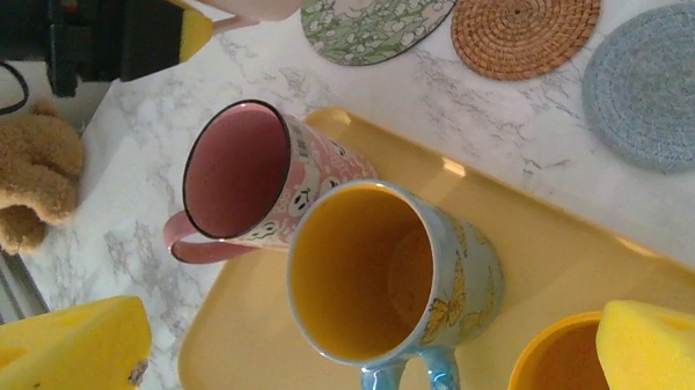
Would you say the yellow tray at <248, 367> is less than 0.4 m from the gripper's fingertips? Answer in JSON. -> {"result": true}
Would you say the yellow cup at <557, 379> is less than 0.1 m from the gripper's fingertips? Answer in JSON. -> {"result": false}
